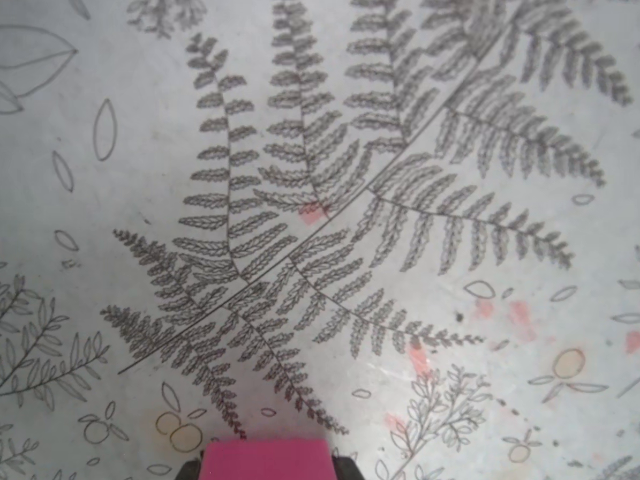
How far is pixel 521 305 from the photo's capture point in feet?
0.34

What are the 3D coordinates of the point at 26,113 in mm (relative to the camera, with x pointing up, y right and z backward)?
(27, -66, -74)

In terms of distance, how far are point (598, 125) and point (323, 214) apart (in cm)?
6.9

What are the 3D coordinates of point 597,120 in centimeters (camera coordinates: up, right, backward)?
(2.6, 6.5, -10.1)

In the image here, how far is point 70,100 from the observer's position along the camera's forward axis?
7.6 cm

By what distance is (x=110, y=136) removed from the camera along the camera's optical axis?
0.257 feet

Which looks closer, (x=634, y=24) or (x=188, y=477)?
(x=188, y=477)

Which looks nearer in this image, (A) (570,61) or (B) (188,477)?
(B) (188,477)

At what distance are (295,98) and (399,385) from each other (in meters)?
0.07

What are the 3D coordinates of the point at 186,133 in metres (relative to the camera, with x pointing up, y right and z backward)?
(0.023, -0.031, -0.082)

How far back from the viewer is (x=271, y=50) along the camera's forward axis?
83 millimetres

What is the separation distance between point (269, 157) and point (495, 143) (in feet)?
0.18

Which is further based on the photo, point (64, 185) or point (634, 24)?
point (634, 24)

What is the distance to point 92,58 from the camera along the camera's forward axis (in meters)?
0.08

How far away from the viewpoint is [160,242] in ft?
0.27

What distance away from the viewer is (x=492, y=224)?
0.10 m

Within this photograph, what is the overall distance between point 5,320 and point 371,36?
10.8cm

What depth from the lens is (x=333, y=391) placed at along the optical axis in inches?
3.83

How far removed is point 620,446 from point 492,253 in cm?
7.0

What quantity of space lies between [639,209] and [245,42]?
10.5cm

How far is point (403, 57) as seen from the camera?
0.09m
